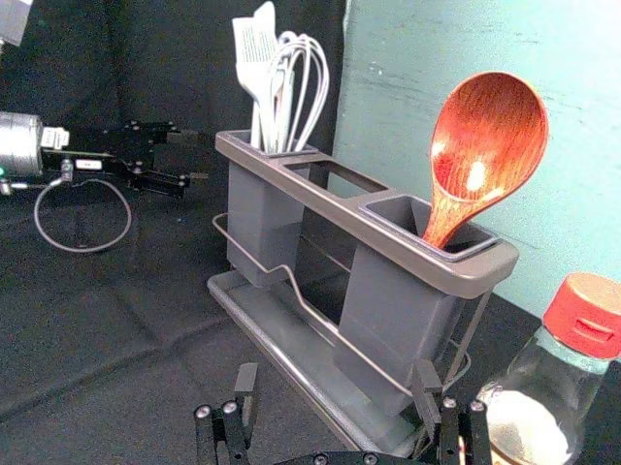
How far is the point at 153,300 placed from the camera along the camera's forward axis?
36.2 cm

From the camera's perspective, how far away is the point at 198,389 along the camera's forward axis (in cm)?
28.7

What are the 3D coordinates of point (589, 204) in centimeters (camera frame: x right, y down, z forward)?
(45.1, -4.6, 61.0)

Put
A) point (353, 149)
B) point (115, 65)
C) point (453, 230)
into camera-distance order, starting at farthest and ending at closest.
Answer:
point (353, 149)
point (115, 65)
point (453, 230)

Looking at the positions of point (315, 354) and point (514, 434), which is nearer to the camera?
point (514, 434)

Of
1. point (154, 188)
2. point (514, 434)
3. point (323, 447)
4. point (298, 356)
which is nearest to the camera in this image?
point (514, 434)

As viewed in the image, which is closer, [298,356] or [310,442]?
[310,442]

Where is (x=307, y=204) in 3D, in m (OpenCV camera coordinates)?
(-0.002, -0.018, 0.237)

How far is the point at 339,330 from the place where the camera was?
0.256 m

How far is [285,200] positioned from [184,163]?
46.2 cm

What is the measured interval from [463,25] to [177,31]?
547mm

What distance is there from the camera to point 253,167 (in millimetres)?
275

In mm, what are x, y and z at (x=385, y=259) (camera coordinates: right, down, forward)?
(42, 14, 209)

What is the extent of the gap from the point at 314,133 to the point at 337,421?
78.6cm

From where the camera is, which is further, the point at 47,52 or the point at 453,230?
the point at 47,52

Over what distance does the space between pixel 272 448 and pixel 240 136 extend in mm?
237

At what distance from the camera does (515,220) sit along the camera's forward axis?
69.9cm

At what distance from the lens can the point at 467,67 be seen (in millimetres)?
696

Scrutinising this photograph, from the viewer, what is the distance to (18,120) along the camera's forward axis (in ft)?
1.095

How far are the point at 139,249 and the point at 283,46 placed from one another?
282mm

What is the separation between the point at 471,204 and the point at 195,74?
769mm

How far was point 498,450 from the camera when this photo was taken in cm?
18.3

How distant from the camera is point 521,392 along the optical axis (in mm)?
178
